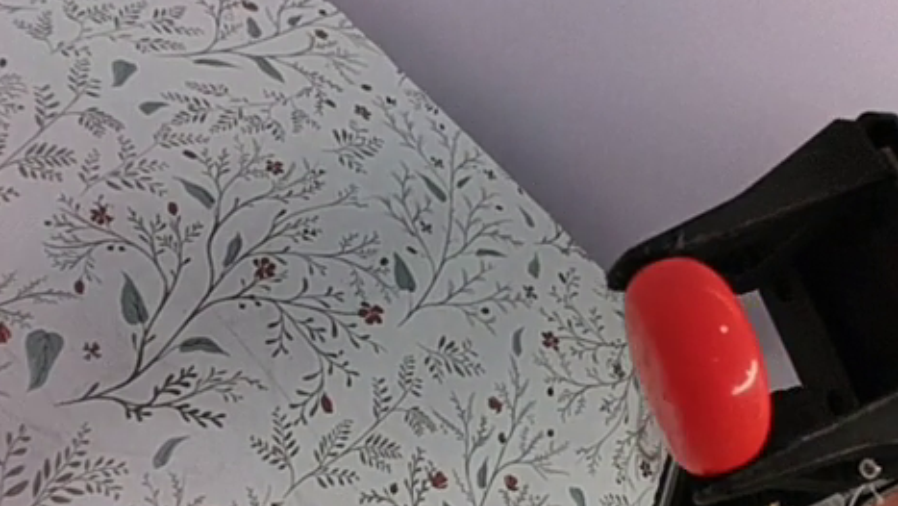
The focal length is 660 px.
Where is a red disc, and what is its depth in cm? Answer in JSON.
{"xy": [697, 356], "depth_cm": 12.1}
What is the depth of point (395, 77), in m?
0.598
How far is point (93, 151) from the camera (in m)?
0.332
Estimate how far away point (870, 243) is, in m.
0.165
